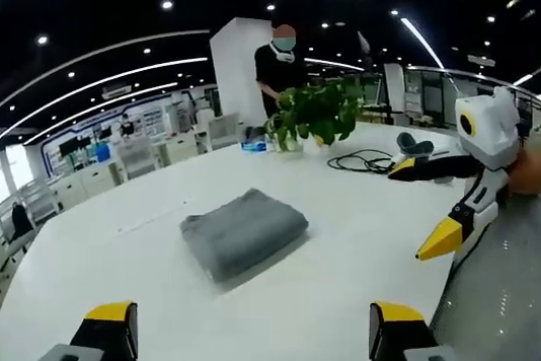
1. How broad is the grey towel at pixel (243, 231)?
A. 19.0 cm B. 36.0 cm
A. 19.0 cm
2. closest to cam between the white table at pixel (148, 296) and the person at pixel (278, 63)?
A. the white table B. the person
A. the white table
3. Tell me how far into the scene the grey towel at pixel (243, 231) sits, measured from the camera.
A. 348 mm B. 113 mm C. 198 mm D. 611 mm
A. 348 mm
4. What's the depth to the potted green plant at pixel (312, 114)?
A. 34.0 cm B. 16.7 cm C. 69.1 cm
C. 69.1 cm
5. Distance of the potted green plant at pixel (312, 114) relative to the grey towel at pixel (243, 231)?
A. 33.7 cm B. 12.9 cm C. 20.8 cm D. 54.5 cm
D. 54.5 cm
